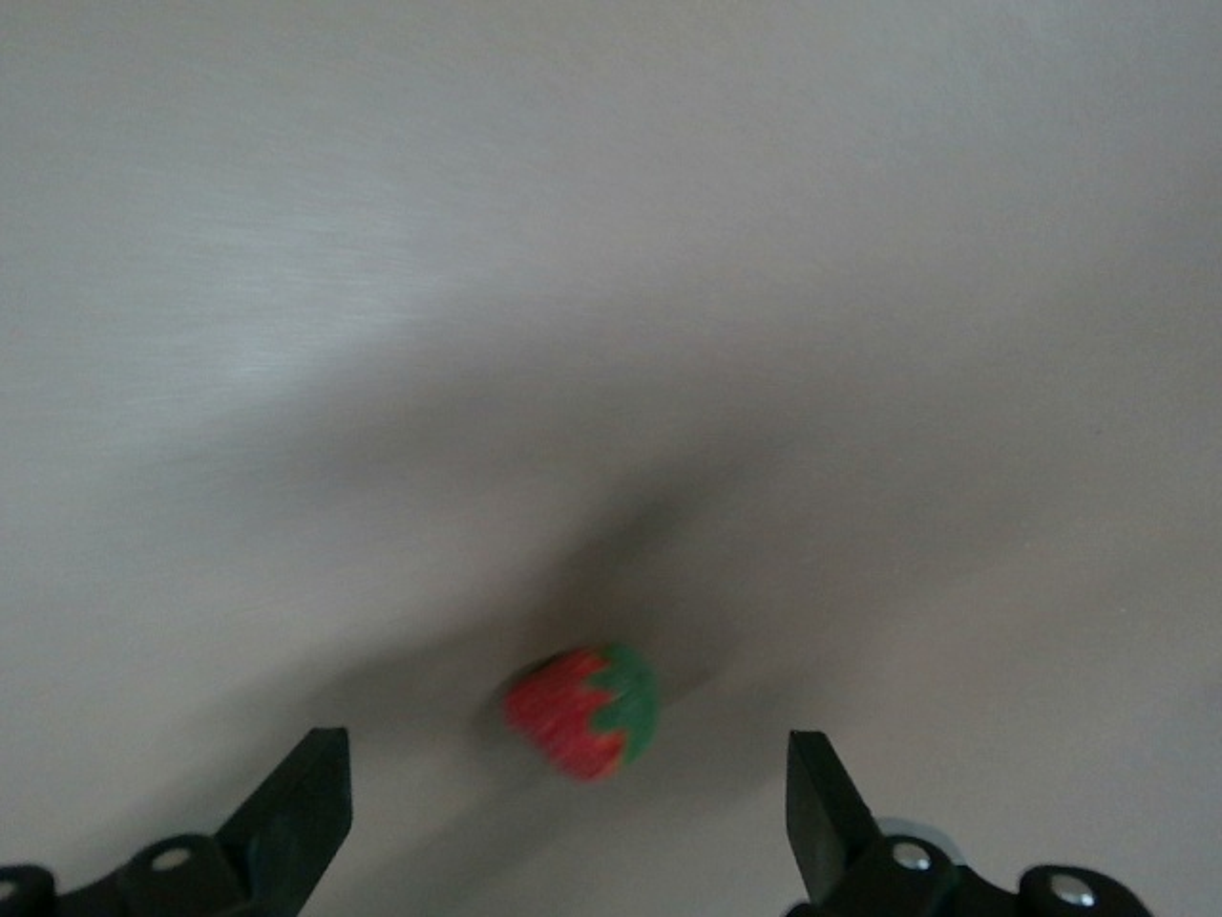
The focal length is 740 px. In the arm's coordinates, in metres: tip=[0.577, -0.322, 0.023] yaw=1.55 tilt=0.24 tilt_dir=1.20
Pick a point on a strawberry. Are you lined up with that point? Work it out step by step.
Strawberry: at (583, 713)
Spot straight below the gripper: (566, 732)
Gap right in the picture: about 0.004 m
Gap up in the picture: about 0.003 m
Picture right, in the arm's axes = (cos(yaw), sin(yaw)) = (cos(1.55), sin(1.55)) = (0.021, 1.000)
Picture up, in the arm's axes = (-sin(yaw), cos(yaw)) = (-1.000, 0.021)
Move = gap right * picture right + gap up * picture up = 0.004 * (0.021, 1.000) + 0.003 * (-1.000, 0.021) = (-0.003, 0.004) m
New position = tip + move = (0.577, -0.322) + (-0.003, 0.004) = (0.574, -0.318) m
Distance to move = sqrt((-0.003)^2 + 0.004^2) = 0.005 m
Lined up (within 0.02 m)? 0.005 < 0.02, so yes
